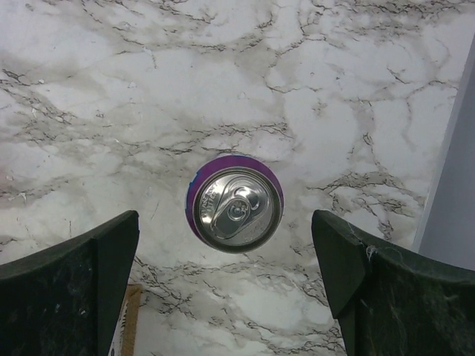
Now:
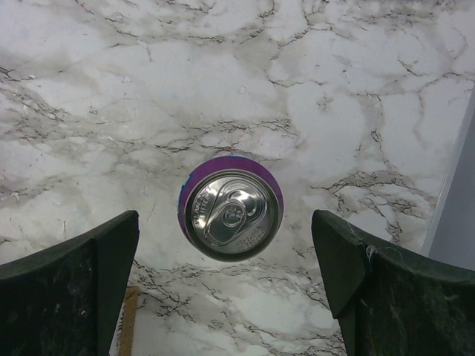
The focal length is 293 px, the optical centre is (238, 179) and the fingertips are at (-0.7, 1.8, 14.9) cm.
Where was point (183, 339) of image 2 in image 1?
[184, 336]
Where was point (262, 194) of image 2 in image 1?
[265, 190]
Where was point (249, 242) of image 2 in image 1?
[252, 235]
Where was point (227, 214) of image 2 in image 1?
[232, 208]
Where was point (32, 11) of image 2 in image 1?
[43, 19]
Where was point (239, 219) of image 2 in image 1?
[243, 214]
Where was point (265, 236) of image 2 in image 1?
[266, 231]
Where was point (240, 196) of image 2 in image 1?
[244, 192]
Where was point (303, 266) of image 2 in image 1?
[300, 263]
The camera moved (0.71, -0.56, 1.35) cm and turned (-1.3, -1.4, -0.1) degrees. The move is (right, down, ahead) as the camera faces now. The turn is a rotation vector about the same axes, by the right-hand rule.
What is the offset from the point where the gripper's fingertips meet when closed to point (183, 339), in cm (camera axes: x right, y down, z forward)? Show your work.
In image 1: (184, 336)
Lens distortion: small
Corrected for the turn = (184, 336) rotated by (1.3, 1.4, 0.1) degrees = (192, 327)
Disparity in y = 327 − 339 = -12 px
Pixels from centre = 327 − 179 = 148 px
Depth = (focal length × move down − pixels from centre × move ahead) ÷ disparity = (293 × (-0.56) − 148 × 1.35) ÷ (-12) = (-164.08 − 199.8) ÷ (-12) = -363.88 ÷ (-12) = 30.3 cm
Right of the camera ≈ -5.8 cm
Down from the camera ≈ 16.7 cm
From the fingertips = (right, down, depth) − fingertips = (-5.8, 16.7, 30.3) − (-0.7, 1.8, 14.9) = (-5.1, 14.9, 15.4) cm
Is that point where the fingertips would close? no
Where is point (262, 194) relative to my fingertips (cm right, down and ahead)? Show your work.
In image 1: (265, 190)
Lens distortion: small
Corrected for the turn = (265, 190) rotated by (1.3, 1.4, 0.1) degrees = (272, 183)
Disparity in y = 183 − 194 = -11 px
Pixels from centre = 183 − 179 = 4 px
Depth = (focal length × move down − pixels from centre × move ahead) ÷ disparity = (293 × (-0.56) − 4 × 1.35) ÷ (-11) = (-164.08 − 5.4) ÷ (-11) = -169.48 ÷ (-11) = 15.4 cm
Right of the camera = (x − centre x) × depth ÷ focal length = (262 − 238) × 15.4 ÷ 293 = 1.3 cm
Down from the camera = (y − centre y) × depth ÷ focal length = (194 − 179) × 15.4 ÷ 293 = 0.8 cm
From the fingertips = (right, down, depth) − fingertips = (1.3, 0.8, 15.4) − (-0.7, 1.8, 14.9) = (2.0, -1.0, 0.5) cm
Is that point where the fingertips would close? maybe
